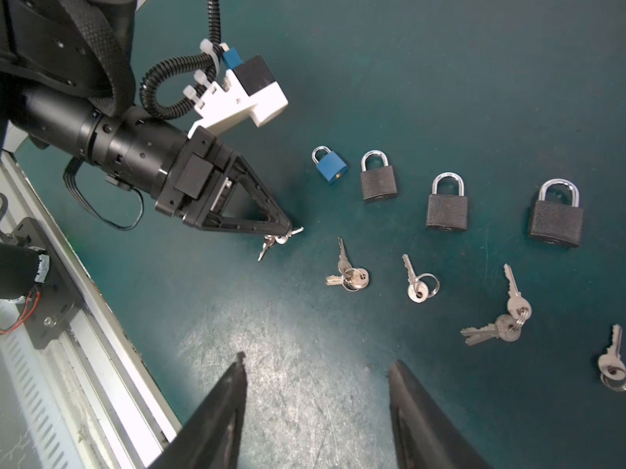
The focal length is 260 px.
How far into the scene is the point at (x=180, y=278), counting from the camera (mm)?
301 mm.
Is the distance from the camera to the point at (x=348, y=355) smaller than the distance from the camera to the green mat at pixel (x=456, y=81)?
Yes.
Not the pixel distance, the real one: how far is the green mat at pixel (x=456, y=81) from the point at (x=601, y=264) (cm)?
19.8 cm.
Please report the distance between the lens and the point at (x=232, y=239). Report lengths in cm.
29.5 cm.
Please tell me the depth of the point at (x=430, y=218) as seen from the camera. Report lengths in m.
0.227 m.
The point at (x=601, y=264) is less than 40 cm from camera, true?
Yes.
